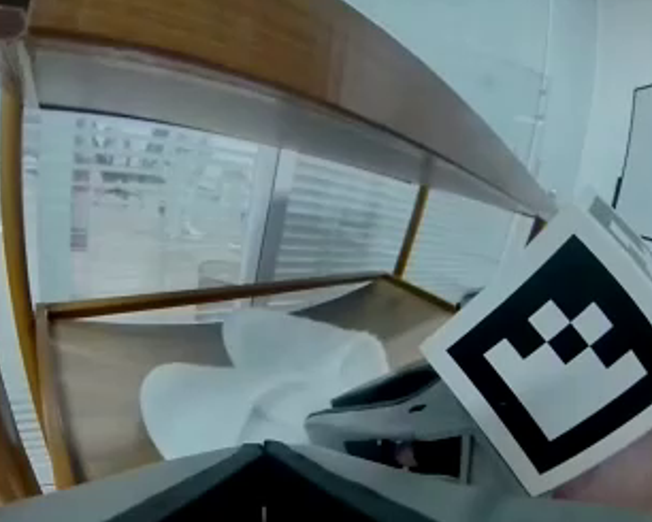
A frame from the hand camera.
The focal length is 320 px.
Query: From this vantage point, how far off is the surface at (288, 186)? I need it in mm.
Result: 542 mm
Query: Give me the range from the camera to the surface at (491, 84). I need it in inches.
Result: 35.0 in
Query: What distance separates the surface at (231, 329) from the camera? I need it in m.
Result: 0.292 m
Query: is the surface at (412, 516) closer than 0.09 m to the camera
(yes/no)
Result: Yes
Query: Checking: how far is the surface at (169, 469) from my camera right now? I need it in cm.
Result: 7.0 cm
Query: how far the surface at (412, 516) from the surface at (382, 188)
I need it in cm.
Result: 68.4 cm
